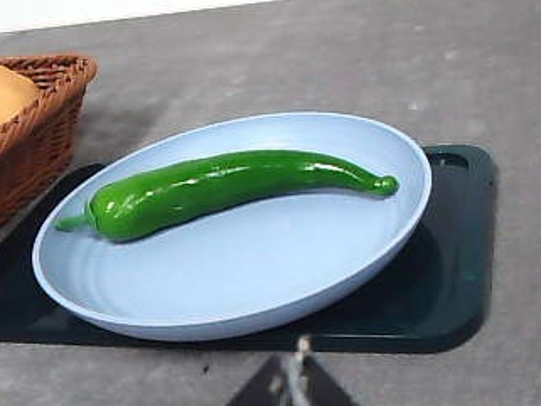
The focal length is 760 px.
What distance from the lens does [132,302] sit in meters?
0.363

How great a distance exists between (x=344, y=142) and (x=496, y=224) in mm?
99

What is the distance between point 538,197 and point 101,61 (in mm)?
455

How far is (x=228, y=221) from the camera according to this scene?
0.409m

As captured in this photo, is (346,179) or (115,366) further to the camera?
(346,179)

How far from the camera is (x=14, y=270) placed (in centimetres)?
41.7

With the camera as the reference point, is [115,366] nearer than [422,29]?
Yes

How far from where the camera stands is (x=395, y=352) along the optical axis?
0.306 m

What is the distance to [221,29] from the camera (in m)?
0.717

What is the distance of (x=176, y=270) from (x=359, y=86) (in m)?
0.224

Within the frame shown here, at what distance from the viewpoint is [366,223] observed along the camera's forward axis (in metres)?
0.375

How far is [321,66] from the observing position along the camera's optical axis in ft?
1.919

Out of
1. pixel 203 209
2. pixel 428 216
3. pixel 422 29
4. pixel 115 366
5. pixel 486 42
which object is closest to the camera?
pixel 115 366

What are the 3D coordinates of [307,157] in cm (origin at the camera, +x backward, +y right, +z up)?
(-40.6, 2.0, 2.4)

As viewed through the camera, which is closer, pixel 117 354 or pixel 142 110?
pixel 117 354

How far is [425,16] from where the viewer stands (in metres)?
0.635

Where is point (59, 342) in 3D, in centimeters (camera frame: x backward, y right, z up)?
(-35.8, -9.9, -6.6)

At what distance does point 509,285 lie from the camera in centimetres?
32.4

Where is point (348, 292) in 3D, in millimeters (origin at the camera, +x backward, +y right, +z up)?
(-315, 32, -37)

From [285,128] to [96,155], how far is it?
0.153 meters

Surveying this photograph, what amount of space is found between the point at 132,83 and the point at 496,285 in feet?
1.317

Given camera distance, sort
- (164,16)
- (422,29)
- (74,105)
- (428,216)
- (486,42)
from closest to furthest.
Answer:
(428,216) → (74,105) → (486,42) → (422,29) → (164,16)

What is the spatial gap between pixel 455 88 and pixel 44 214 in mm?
274
